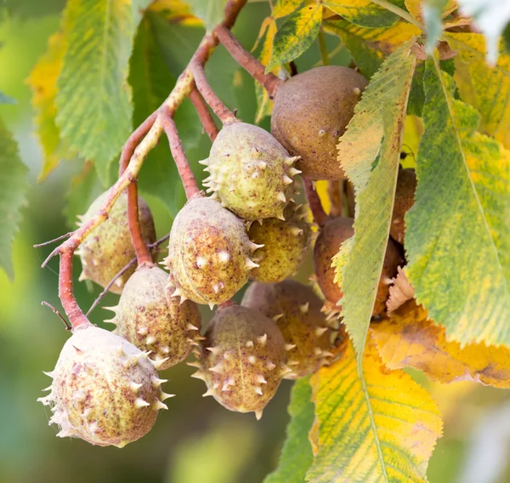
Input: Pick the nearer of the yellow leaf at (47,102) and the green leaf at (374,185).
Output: The green leaf is nearer.
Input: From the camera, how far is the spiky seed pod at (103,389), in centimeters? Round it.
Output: 43 cm, roughly.
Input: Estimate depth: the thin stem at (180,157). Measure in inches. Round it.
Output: The thin stem at (180,157) sits about 19 in away.
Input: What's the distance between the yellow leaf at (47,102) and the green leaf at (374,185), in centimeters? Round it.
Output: approx 31 cm
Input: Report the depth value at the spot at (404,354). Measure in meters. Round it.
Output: About 0.48 m from the camera.
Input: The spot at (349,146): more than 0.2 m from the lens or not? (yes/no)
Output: yes
